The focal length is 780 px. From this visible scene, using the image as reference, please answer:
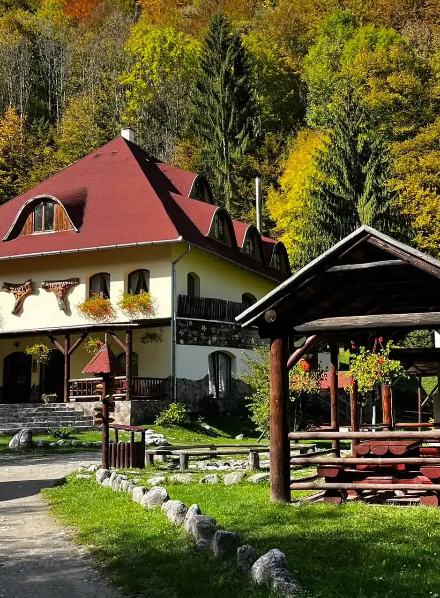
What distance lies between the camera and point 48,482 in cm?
1556

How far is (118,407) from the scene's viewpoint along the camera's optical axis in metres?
26.8

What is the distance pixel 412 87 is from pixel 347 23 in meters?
11.9

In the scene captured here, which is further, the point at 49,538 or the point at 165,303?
the point at 165,303

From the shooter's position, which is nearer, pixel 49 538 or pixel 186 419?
pixel 49 538

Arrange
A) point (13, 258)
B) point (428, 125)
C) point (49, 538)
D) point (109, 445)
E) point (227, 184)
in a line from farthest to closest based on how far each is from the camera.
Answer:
point (227, 184)
point (428, 125)
point (13, 258)
point (109, 445)
point (49, 538)

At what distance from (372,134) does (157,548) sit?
3219 cm

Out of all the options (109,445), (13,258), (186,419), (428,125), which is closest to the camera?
(109,445)

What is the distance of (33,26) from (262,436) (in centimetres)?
4935

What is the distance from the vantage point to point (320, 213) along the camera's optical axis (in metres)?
35.7

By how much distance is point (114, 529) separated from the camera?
976cm

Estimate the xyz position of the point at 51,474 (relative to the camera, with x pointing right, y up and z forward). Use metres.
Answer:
(-3.53, -3.68, 16.87)

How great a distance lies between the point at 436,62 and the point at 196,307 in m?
22.4

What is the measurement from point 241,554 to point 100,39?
195ft

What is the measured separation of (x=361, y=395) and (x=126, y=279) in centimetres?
1207

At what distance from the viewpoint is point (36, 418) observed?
89.8 feet

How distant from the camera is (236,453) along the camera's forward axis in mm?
18343

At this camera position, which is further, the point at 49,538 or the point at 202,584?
the point at 49,538

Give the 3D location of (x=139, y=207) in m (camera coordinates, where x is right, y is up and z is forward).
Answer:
(-3.36, 3.83, 32.70)

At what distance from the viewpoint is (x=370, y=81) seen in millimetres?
43067

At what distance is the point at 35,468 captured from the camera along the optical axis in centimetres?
1817

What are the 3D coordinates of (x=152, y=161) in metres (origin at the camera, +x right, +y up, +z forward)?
(-3.38, 6.87, 38.81)

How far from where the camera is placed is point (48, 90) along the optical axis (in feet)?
196
